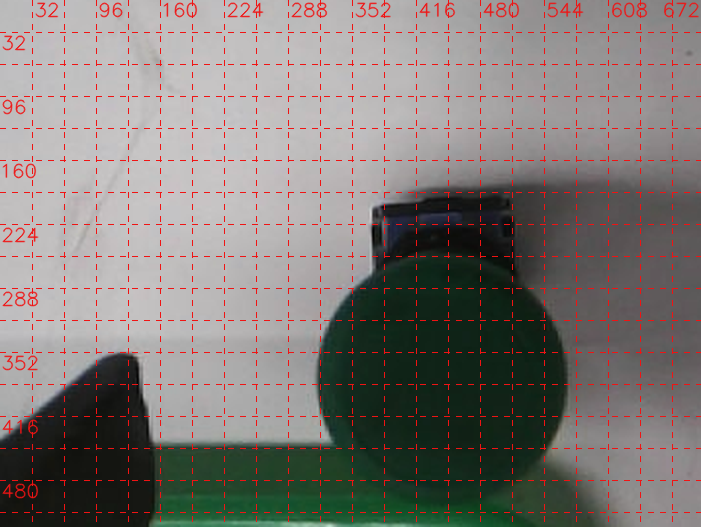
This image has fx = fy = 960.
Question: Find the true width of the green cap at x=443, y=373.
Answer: 1.5 in

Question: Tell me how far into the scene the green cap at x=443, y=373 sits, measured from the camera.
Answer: 5.8 in

